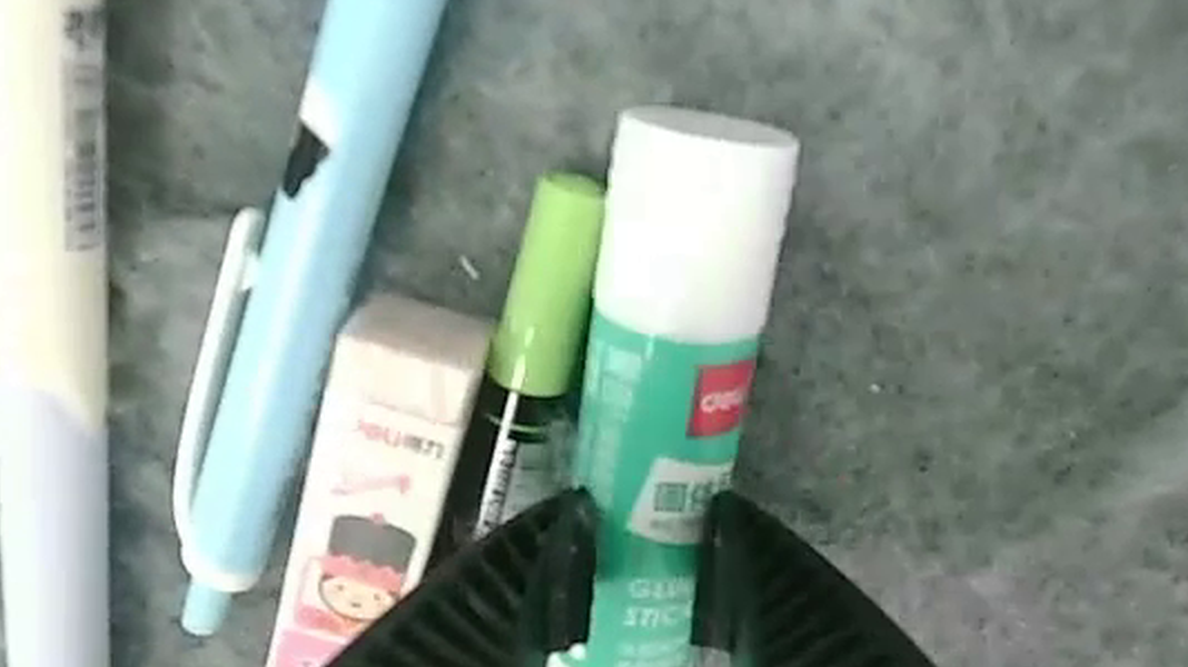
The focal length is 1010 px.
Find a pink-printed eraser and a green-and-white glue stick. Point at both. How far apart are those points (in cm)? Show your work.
Pink-printed eraser: at (370, 470), depth ~ 11.9 cm
Green-and-white glue stick: at (668, 372), depth ~ 11.5 cm
Gap across the image ~ 3.7 cm
Depth gap = 11.9 - 11.5 = 0.4 cm
Total distance = sqrt(gap across the image**2 + depth gap**2) = sqrt(3.7**2 + 0.4**2) = 3.7 cm
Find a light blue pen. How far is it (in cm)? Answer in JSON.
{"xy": [341, 214], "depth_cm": 11.1}
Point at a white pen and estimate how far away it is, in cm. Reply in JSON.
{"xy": [38, 281], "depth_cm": 11.6}
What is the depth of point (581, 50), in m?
0.11
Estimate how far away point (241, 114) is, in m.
0.12
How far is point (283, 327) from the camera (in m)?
0.12
